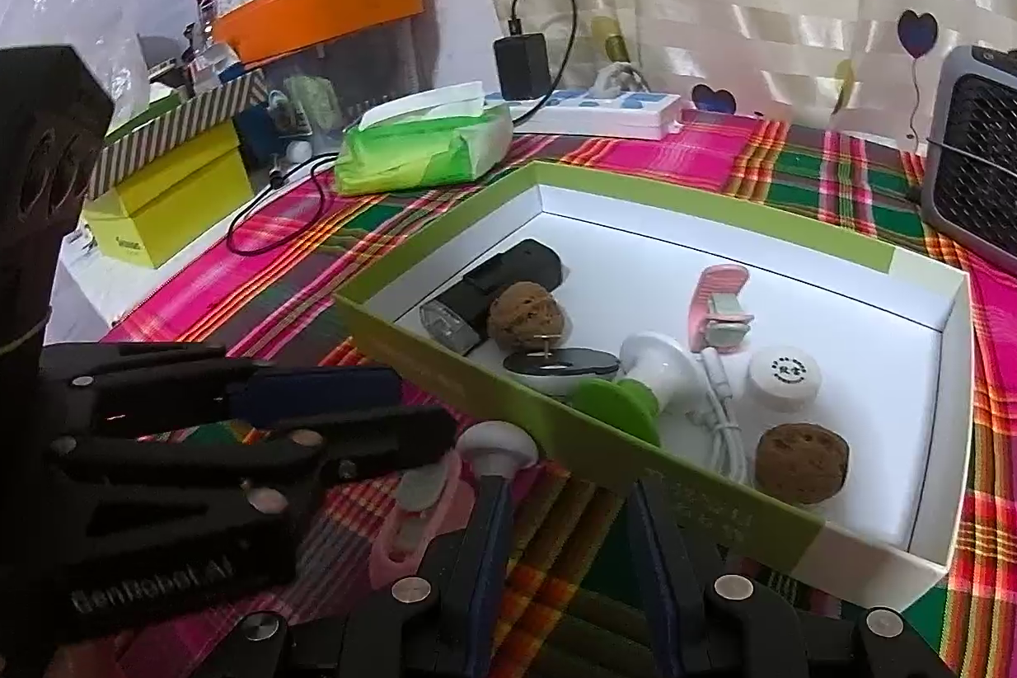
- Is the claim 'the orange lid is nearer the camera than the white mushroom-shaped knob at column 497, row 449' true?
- No
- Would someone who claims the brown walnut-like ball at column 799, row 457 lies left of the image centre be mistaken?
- Yes
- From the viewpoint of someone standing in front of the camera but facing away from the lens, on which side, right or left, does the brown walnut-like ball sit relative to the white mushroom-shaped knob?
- Right
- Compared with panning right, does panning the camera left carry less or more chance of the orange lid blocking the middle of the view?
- More
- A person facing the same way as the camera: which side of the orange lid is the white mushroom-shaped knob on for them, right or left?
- Right
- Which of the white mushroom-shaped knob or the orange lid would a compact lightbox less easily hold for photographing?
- The orange lid
